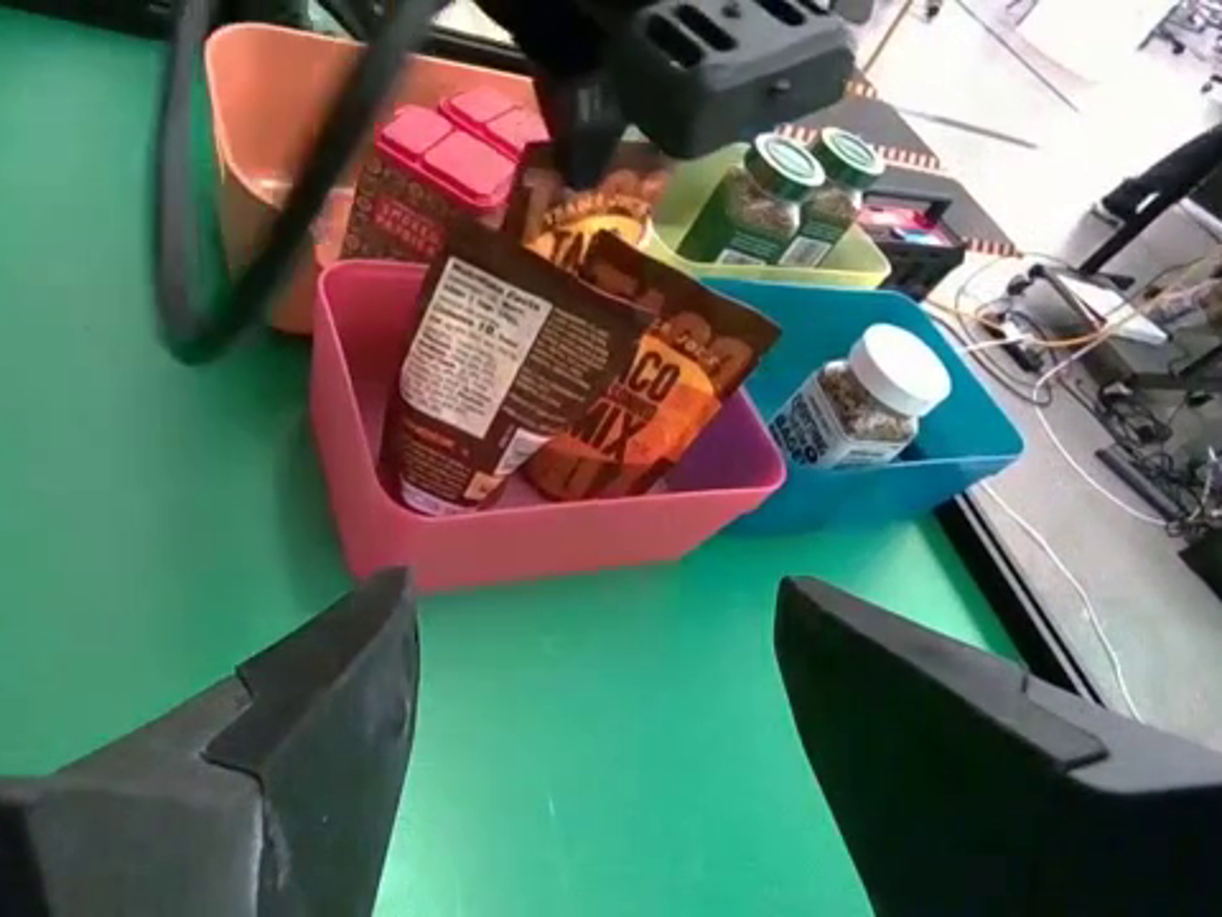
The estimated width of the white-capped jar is 5.2 cm.
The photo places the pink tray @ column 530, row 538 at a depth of 31.2 cm.
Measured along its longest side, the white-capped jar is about 7.5 cm.
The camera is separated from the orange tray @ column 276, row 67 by 40.4 cm.
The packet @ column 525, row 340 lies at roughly 30.3 cm from the camera.
